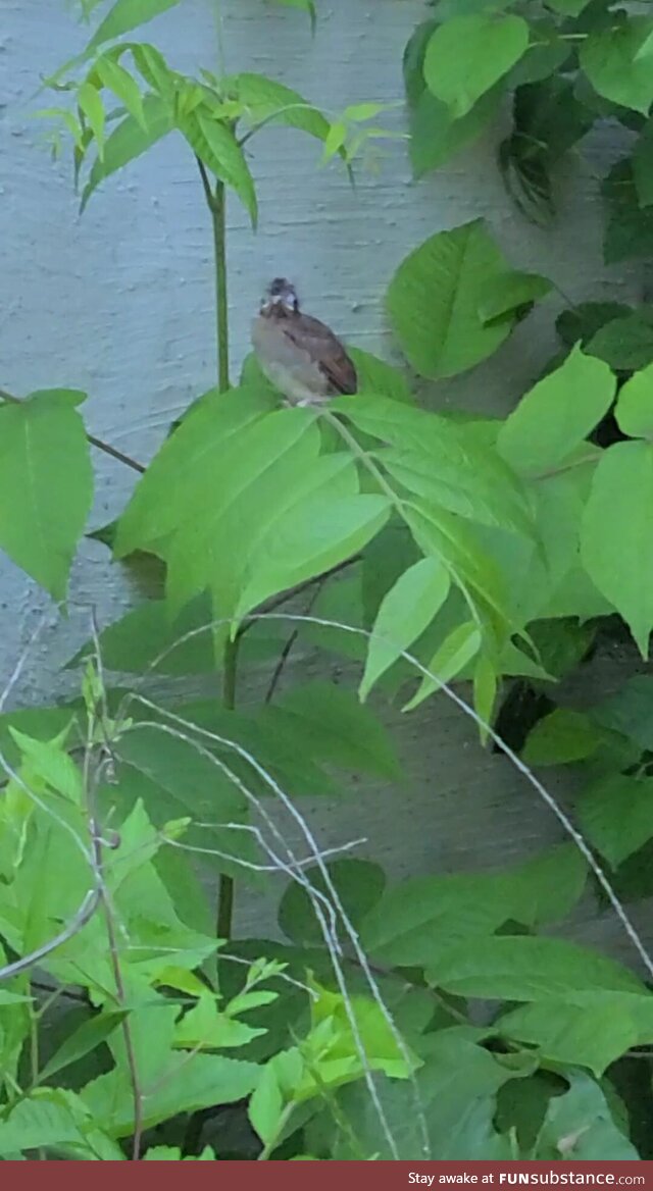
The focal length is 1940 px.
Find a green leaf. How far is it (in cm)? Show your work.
Location: (470, 907)
Edge pixels: (361, 940), (586, 871)
Size in pixels = √((586 - 361)² + (940 - 871)²) = 235 px
Actual size ≈ 17.1 cm
Depth = focal length · actual size / size in pixels = 1940 · 17.1 / 235 = 141.2 cm
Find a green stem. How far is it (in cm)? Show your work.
Location: (228, 880)
Edge pixels: (222, 937), (230, 642)
Size in pixels = √((230 - 222)² + (937 - 642)²) = 295 px
Actual size ≈ 23.0 cm
Depth = focal length · actual size / size in pixels = 1940 · 23.0 / 295 = 151.3 cm
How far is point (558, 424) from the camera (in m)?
1.282
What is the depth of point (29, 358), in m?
1.642
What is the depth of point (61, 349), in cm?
165.2
